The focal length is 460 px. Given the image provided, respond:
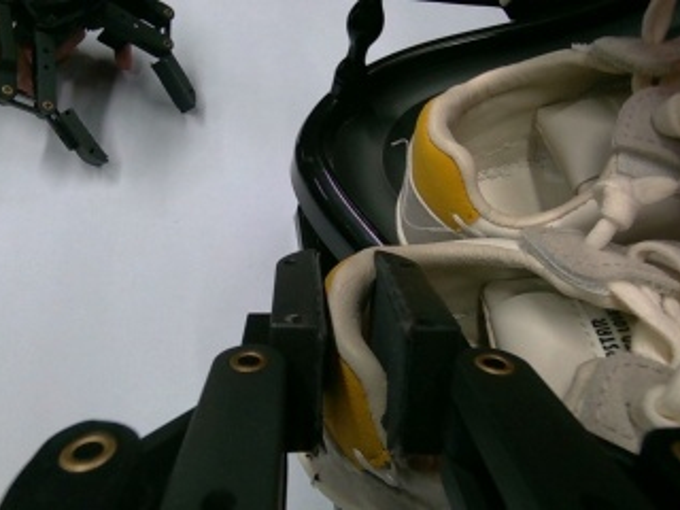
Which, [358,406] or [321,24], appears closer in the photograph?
[358,406]

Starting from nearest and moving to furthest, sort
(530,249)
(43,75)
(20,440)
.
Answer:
(530,249), (20,440), (43,75)

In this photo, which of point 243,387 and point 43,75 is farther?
point 43,75

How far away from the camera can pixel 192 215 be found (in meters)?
0.309

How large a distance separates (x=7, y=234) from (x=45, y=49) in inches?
4.72

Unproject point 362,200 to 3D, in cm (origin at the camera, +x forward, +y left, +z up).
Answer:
(21.0, -1.0, 2.4)

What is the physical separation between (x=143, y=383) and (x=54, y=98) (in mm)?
189

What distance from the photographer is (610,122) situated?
0.486 ft

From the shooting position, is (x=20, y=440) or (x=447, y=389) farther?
(x=20, y=440)

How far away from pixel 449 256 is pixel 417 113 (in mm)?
142

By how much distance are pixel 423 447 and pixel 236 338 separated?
21.0 cm

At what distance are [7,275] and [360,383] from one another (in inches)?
10.73

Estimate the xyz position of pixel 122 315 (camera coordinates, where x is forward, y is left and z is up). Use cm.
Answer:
(26.4, 13.0, -3.6)

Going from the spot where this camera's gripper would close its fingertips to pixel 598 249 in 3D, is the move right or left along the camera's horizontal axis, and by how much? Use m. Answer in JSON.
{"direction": "right", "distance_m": 0.063}

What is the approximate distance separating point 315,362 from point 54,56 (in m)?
0.306

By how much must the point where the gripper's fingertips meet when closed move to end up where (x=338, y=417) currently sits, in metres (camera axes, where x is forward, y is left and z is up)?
(-0.031, -0.001, -0.022)

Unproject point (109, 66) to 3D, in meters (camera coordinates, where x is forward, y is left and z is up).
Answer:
(0.365, 0.191, 0.156)

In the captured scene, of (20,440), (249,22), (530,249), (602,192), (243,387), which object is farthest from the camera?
(249,22)

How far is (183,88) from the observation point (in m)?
0.335

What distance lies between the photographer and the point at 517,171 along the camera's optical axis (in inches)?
6.87

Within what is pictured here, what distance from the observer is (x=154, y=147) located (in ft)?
1.092

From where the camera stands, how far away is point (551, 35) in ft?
0.800

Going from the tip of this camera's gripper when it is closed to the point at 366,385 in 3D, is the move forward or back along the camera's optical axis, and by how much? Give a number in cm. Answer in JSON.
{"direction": "back", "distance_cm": 3.3}

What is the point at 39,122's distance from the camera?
0.322 metres

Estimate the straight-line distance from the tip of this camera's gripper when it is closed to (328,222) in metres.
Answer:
0.093

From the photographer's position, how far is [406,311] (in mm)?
78

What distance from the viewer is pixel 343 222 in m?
0.202
